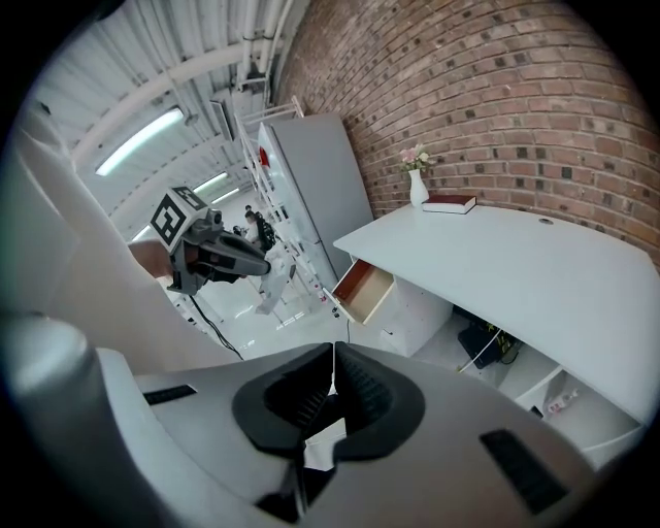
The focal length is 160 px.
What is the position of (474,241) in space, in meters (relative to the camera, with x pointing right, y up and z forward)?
(0.456, 0.064, 0.384)

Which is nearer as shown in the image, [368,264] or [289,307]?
[368,264]

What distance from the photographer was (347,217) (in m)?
1.201

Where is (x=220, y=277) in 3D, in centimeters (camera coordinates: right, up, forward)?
(-20.2, -2.9, 25.0)

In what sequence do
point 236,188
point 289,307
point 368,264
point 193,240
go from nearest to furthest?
point 193,240 → point 368,264 → point 289,307 → point 236,188

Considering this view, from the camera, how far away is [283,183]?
1046 mm

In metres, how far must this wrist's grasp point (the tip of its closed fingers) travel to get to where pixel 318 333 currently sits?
1.390

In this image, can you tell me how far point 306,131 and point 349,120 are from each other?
400 millimetres

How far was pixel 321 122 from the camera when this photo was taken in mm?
890

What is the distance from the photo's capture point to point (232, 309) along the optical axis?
7.745 feet

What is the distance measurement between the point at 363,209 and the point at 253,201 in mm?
5095

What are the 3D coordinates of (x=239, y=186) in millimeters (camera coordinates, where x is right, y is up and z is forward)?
(-3133, 2629, 4614)

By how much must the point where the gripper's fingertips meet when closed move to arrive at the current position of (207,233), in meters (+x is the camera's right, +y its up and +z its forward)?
(-0.184, 0.098, 0.097)

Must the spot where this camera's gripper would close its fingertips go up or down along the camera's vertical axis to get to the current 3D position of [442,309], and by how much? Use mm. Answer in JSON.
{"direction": "down", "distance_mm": 252}

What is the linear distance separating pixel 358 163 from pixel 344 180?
0.279 meters

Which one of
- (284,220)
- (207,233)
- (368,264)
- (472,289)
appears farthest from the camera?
(284,220)

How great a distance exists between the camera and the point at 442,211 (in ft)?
2.096

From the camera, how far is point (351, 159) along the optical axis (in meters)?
1.070

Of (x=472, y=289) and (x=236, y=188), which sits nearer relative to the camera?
(x=472, y=289)

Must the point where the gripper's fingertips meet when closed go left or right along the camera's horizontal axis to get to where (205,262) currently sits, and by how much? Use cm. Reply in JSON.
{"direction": "left", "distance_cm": 18.7}

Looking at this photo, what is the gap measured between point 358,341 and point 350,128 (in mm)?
1708

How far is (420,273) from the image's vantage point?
0.377m

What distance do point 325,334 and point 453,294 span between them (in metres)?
1.229

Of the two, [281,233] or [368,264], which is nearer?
[368,264]

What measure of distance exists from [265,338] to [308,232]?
124.9cm

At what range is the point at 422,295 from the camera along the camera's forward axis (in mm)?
669

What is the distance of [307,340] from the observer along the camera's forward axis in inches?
52.14
